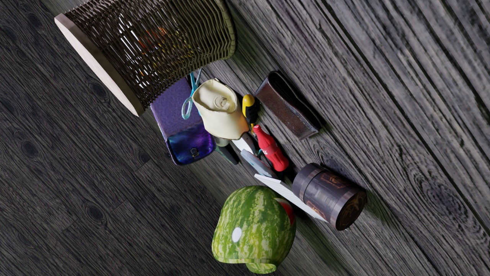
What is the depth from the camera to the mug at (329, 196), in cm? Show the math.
Edge pixels: (301, 169), (358, 216)
Real span across the view: about 13.7 cm
Apparent span = sqrt((358 - 301)^2 + (216 - 169)^2) = 74 px
Focal length: about 350 px
Distance = focal length * real span / apparent span = 350 * 13.7 / 74 = 64.8 cm
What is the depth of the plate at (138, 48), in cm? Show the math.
Edge pixels: (120, 15), (145, 85)
Real span across the view: about 22.7 cm
Apparent span = sqrt((145 - 120)^2 + (85 - 15)^2) = 74 px
Distance = focal length * real span / apparent span = 350 * 22.7 / 74 = 107.4 cm
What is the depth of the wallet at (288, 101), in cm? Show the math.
Edge pixels: (264, 80), (317, 133)
Real span across the view: about 12.4 cm
Apparent span = sqrt((317 - 264)^2 + (133 - 80)^2) = 75 px
Distance = focal length * real span / apparent span = 350 * 12.4 / 75 = 57.9 cm
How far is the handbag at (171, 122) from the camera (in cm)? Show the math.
Edge pixels: (166, 89), (198, 160)
Real span across the view: about 21.5 cm
Apparent span = sqrt((198 - 166)^2 + (160 - 89)^2) = 78 px
Distance = focal length * real span / apparent span = 350 * 21.5 / 78 = 96.5 cm
